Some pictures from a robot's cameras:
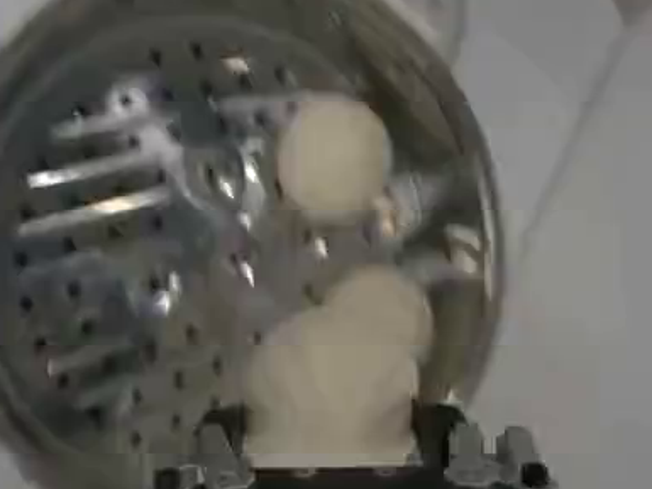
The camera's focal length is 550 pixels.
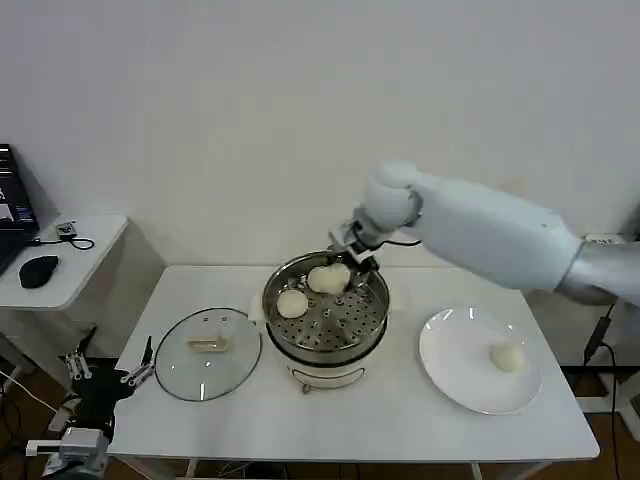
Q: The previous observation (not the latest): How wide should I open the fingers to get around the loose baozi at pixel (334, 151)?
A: It measures about 6.9 cm.
